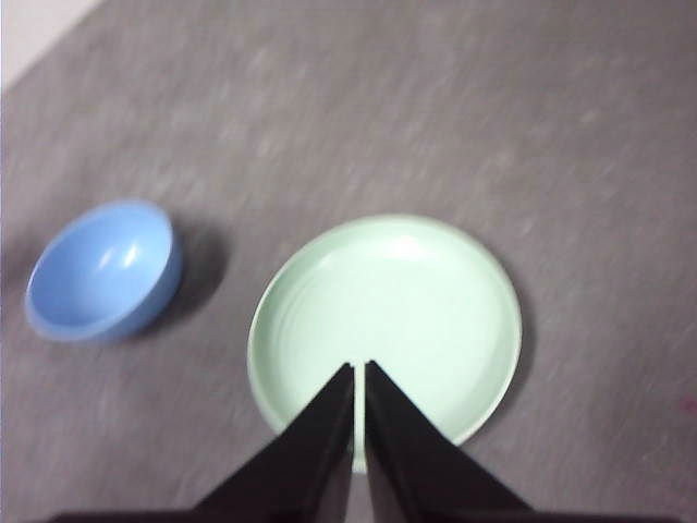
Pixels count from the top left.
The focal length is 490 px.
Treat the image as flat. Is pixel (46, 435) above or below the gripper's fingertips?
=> Below.
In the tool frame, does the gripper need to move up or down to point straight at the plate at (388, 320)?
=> down
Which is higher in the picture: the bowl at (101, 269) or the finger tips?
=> The bowl at (101, 269).
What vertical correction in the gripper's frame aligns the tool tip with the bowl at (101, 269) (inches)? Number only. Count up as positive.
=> -4.4
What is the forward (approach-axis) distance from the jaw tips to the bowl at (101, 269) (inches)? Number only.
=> 13.5
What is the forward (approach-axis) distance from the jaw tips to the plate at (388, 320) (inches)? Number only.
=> 9.5
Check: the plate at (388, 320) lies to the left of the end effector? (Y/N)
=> N.
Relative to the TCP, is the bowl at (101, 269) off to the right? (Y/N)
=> N.
